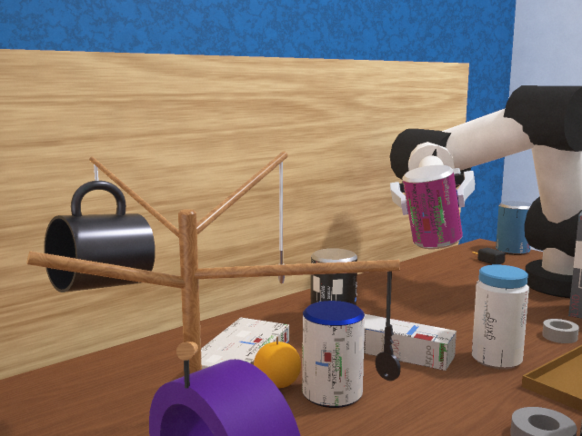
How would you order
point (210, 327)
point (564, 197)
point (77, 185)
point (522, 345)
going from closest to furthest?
point (522, 345) → point (77, 185) → point (210, 327) → point (564, 197)

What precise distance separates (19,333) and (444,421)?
589mm

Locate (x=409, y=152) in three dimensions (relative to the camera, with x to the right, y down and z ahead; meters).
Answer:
(0.225, -0.125, 1.181)

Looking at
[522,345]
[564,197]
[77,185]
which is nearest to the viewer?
[522,345]

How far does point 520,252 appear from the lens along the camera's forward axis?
54.11 inches

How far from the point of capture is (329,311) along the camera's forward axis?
74.2cm

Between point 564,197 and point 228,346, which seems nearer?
point 228,346

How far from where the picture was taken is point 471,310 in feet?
3.443

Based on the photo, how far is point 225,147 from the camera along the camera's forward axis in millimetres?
1064

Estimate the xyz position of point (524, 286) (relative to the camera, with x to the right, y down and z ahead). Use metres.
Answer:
(0.307, 0.090, 0.819)

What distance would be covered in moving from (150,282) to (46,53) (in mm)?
467

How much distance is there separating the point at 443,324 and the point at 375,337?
171mm

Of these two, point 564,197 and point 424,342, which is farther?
point 564,197

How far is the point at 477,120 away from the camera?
1119 mm

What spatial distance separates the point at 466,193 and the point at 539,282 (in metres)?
0.292

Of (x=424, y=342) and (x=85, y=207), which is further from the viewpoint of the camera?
(x=85, y=207)

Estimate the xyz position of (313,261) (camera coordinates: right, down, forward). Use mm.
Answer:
(35, 68, 975)

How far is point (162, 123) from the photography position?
3.202 ft

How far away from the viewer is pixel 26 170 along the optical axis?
0.851 m

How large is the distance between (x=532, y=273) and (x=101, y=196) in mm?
772

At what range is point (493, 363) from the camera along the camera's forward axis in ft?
2.723

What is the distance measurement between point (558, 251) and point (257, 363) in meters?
0.646

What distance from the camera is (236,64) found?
1.051 metres
